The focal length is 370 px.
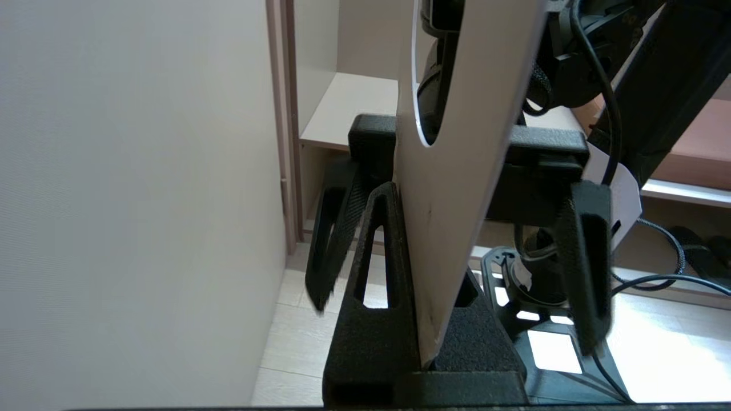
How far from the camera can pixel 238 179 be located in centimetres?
67.9

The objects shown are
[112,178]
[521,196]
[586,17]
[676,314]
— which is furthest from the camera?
[676,314]

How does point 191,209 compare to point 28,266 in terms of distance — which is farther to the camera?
point 191,209

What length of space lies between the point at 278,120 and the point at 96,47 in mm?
585

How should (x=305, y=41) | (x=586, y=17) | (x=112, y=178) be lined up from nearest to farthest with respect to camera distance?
(x=586, y=17) < (x=112, y=178) < (x=305, y=41)

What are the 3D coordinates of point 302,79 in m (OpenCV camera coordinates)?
(-0.163, -0.339, 0.958)

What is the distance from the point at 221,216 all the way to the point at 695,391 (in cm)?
142.8

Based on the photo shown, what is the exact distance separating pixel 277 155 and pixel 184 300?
0.50m

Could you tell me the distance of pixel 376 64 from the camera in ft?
4.66

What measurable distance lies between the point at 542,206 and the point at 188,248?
0.47 meters

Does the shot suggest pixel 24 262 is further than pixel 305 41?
No

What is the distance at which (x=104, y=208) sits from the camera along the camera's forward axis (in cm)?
34.3

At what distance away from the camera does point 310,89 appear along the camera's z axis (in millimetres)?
1066

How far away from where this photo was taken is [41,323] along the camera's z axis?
28.9 centimetres

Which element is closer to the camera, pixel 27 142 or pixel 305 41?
pixel 27 142

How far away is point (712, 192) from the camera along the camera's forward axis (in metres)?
1.08

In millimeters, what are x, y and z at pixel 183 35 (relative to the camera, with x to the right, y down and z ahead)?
(-216, -207, 436)

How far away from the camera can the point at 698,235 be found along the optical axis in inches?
58.26

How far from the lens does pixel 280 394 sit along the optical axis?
0.93 meters

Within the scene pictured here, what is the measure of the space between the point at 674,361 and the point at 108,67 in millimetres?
1597

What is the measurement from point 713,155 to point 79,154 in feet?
4.65

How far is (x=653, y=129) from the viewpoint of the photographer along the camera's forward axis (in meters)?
0.33

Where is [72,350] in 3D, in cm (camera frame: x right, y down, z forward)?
(-25.5, 12.2, 32.2)
